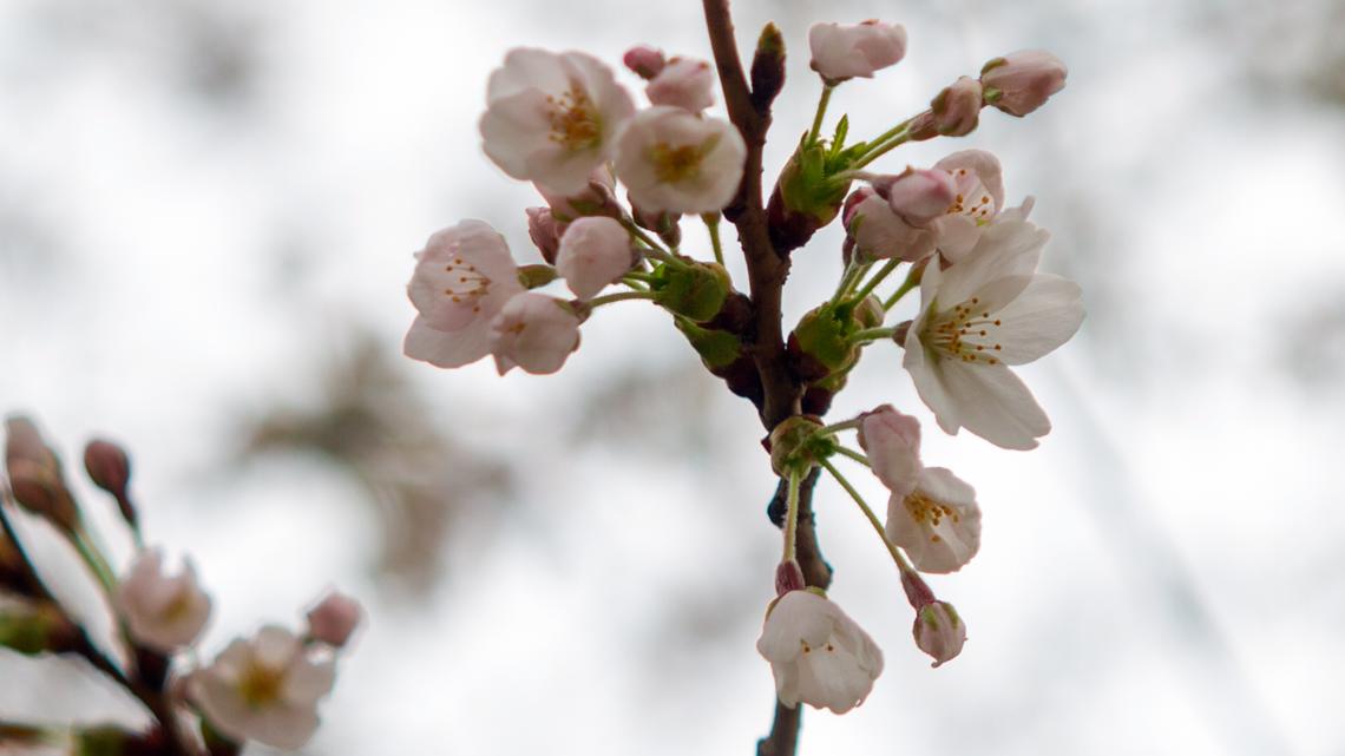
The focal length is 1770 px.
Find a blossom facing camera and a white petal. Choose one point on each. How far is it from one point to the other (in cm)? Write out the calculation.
Blossom facing camera: at (989, 334), depth ≈ 25.9 cm
White petal: at (1040, 319), depth ≈ 26.4 cm
Gap in the image plane ≈ 0.9 cm
Depth gap = 26.4 - 25.9 = 0.5 cm
Distance = √(gap in the image plane² + depth gap²) = √(0.9² + 0.5²) = 1.0 cm
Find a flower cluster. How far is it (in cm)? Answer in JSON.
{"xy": [746, 324], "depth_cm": 24.5}
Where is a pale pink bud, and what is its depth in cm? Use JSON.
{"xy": [855, 48], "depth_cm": 24.8}
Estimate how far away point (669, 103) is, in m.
0.227
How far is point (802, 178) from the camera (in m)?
0.245
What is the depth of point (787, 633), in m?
0.239
